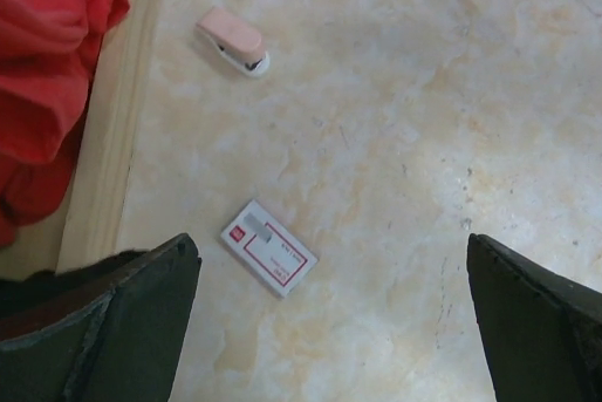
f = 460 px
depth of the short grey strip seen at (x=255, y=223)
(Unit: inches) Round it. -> 14 in.
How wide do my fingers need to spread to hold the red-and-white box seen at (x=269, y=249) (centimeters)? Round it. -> 4 cm.
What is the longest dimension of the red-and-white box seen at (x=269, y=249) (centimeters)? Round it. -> 7 cm.
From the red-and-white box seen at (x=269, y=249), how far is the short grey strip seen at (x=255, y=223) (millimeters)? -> 22 mm.
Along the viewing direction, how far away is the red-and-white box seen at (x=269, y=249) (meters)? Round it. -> 0.34 m.
